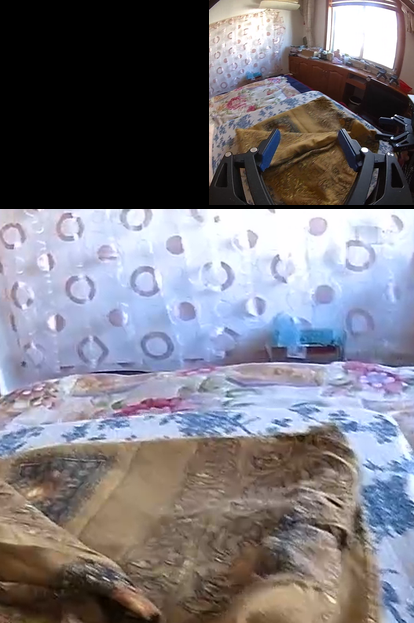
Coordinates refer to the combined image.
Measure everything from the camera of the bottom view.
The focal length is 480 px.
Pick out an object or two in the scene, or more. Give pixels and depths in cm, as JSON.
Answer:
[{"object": "small garment", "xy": [97, 610], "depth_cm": 18.5}]

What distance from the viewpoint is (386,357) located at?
1992 mm

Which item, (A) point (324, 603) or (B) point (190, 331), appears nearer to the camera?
(A) point (324, 603)

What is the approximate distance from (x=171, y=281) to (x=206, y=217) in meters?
0.315

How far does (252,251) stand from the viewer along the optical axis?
1.977 meters

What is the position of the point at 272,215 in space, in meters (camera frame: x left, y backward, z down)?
(-0.247, -1.901, -0.849)

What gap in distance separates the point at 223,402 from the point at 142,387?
11.59 inches

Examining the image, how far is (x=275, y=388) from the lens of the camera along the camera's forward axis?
52.15 inches

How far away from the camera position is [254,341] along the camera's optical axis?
2116 mm

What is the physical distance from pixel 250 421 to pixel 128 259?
1.792m

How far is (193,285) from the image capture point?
2.066 m

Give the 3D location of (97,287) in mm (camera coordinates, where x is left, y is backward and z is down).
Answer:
(486, -2120, -596)

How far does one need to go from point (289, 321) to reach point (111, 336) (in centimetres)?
78.4

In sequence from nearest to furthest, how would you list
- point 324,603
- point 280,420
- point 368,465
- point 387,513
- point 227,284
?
point 324,603
point 387,513
point 368,465
point 280,420
point 227,284

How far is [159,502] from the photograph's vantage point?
280mm

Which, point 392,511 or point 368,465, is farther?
point 368,465

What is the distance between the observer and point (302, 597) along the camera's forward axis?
167 mm

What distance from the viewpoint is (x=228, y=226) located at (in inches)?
76.63
